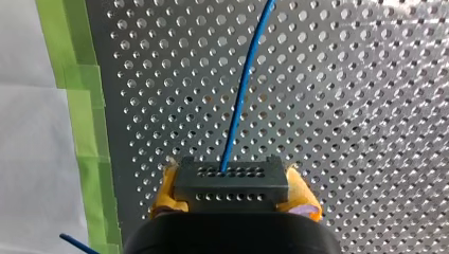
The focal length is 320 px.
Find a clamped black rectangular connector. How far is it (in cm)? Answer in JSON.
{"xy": [247, 188], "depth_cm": 12.3}
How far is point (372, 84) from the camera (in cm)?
33.3
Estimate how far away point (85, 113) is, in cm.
35.8
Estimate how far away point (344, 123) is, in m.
0.35
